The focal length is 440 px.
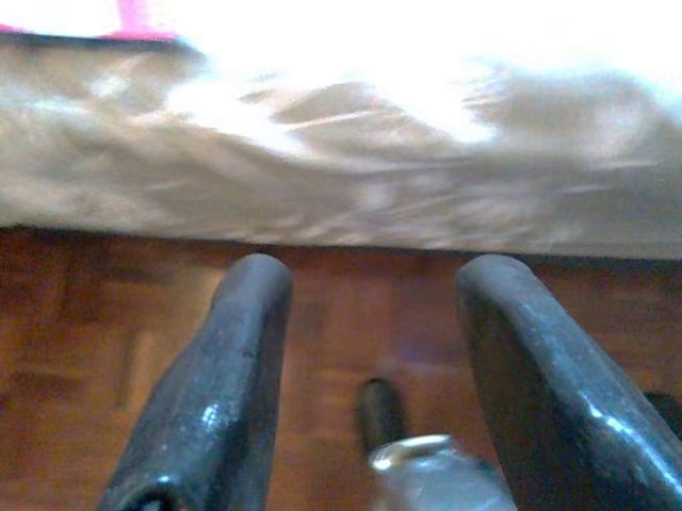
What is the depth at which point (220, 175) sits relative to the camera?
34.5cm

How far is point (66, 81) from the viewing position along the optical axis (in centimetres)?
29.6

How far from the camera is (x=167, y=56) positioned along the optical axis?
0.935 feet

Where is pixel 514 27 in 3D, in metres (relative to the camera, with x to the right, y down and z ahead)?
(0.108, -0.145, 0.268)

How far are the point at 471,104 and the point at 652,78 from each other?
0.109 m

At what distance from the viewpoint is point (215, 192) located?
0.374 m

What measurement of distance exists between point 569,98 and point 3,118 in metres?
0.397

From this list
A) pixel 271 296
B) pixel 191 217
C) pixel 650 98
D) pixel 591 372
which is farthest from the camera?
pixel 191 217

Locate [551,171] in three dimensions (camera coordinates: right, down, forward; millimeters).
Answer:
(150, -62, 307)

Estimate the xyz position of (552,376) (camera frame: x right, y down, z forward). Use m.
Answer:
(0.030, 0.017, 0.062)

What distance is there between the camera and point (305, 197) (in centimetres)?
37.5

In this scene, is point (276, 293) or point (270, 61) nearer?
point (276, 293)

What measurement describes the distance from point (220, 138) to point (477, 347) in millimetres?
267

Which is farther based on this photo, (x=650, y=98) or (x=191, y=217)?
(x=191, y=217)

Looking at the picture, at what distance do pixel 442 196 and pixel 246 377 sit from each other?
320mm

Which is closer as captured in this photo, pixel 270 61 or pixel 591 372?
pixel 591 372

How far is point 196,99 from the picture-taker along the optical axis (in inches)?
11.53

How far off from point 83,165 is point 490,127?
320mm

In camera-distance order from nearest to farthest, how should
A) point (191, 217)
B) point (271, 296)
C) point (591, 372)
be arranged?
point (591, 372)
point (271, 296)
point (191, 217)

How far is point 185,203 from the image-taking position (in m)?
0.406

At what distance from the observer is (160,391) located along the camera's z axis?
0.062 meters

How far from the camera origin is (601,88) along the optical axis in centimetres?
26.7

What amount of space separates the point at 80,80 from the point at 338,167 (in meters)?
0.188
